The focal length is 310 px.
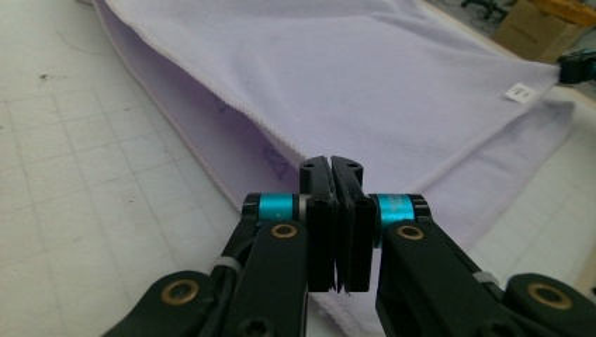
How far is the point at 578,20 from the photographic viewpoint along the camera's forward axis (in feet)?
6.68

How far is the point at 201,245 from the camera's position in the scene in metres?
0.13

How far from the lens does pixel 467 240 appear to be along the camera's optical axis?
0.17 metres

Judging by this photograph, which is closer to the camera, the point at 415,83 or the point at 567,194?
the point at 567,194

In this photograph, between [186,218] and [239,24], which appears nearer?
[186,218]

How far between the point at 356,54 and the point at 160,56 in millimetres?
171

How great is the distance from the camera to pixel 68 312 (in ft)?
0.34

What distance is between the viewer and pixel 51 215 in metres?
0.12

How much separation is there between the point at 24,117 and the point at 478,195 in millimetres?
268

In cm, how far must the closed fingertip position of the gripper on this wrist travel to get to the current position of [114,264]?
8.7

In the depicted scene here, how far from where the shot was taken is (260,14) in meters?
0.28

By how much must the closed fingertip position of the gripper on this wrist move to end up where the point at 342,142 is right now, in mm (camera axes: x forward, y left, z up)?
(88, -19, 24)

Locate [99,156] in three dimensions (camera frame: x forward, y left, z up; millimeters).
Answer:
(150, 99, 6)

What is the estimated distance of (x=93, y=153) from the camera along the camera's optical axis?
0.491 feet

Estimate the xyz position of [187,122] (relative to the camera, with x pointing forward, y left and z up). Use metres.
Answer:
(0.178, 0.065, 0.027)

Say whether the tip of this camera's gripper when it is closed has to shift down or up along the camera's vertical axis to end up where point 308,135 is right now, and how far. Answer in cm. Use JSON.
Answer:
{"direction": "up", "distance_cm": 2.9}

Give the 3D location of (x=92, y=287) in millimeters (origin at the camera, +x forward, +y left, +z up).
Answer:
(112, 76, -44)

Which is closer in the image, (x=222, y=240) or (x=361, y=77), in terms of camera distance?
(x=222, y=240)

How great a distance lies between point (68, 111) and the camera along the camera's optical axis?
0.535ft

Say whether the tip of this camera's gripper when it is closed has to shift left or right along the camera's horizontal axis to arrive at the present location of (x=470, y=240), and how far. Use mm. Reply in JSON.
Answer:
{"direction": "right", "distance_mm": 88}

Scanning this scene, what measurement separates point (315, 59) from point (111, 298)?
22.2 cm

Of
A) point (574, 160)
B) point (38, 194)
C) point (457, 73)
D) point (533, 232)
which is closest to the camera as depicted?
point (38, 194)

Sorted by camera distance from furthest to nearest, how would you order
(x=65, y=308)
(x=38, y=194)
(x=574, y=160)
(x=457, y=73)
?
(x=457, y=73) → (x=574, y=160) → (x=38, y=194) → (x=65, y=308)

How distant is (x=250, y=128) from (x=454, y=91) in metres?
0.21

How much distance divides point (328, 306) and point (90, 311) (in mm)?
88

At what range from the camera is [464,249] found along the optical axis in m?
0.17

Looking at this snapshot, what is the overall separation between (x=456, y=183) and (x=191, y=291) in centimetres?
19.7
